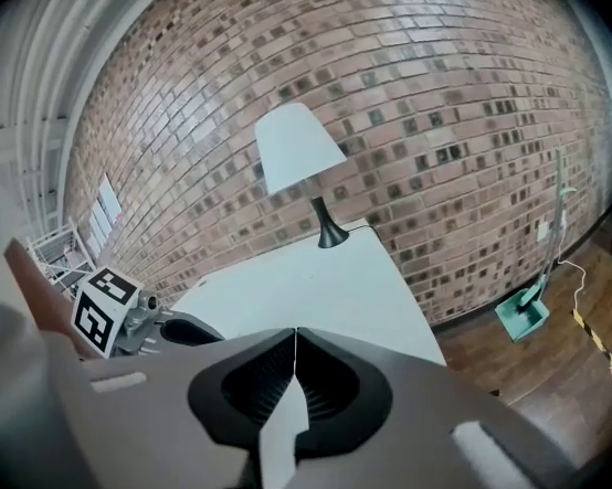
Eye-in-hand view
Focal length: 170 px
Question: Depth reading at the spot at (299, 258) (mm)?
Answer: 476 mm

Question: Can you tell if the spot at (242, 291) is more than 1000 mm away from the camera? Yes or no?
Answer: No

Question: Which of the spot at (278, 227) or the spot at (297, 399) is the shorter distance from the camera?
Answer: The spot at (297, 399)

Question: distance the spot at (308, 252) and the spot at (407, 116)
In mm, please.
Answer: 529 mm

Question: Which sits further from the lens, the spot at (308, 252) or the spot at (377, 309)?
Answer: The spot at (308, 252)

